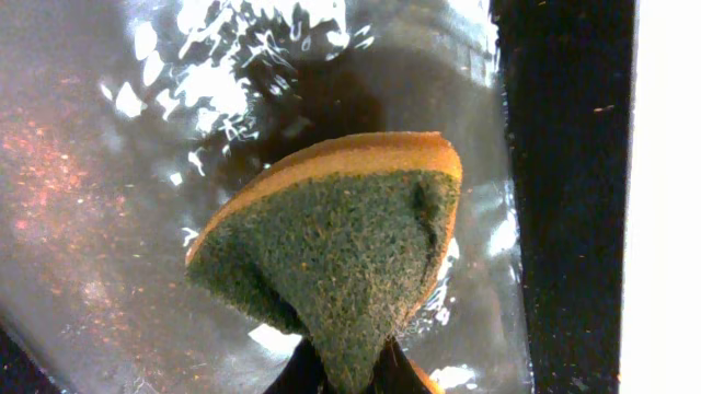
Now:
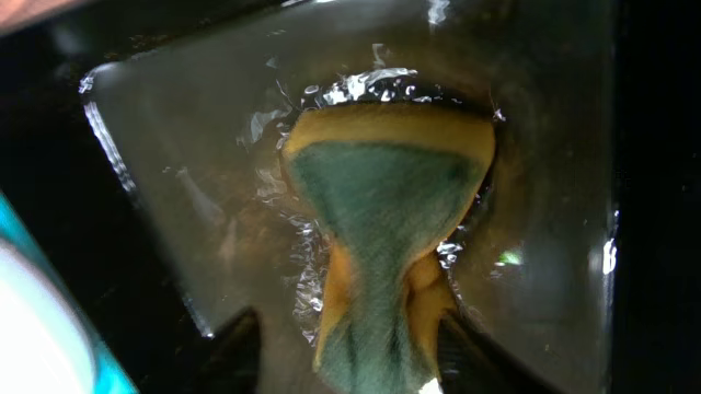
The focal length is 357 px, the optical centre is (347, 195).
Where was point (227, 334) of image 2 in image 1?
on the gripper
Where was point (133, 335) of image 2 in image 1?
out of view
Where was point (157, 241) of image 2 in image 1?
out of view
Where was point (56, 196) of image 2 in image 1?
out of view
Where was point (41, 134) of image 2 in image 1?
out of view
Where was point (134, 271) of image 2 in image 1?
out of view
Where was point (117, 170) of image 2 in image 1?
out of view
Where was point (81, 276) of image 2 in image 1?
out of view
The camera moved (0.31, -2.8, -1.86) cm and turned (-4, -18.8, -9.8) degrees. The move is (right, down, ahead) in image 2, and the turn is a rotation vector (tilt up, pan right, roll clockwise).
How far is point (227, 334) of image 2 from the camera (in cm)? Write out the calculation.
Match in image 1: it moves with the camera, so can't triangulate
Estimated depth ≈ 7.5 cm
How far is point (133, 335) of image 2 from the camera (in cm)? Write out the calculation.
Match in image 1: out of view, so can't triangulate
Estimated depth ≈ 14.4 cm
